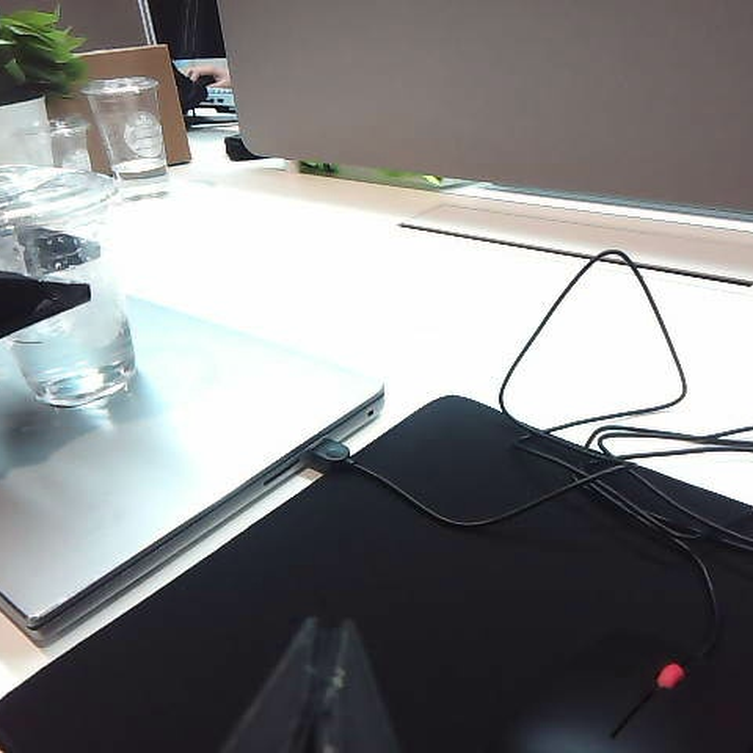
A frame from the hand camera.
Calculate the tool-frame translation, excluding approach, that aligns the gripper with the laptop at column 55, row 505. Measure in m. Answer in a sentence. To center the laptop at column 55, row 505 on the tool axis, the gripper moves 0.165 meters left and 0.160 meters down.
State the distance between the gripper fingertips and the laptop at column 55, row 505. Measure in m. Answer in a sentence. The straight-line distance between the gripper tips and the laptop at column 55, row 505 is 0.307 meters.
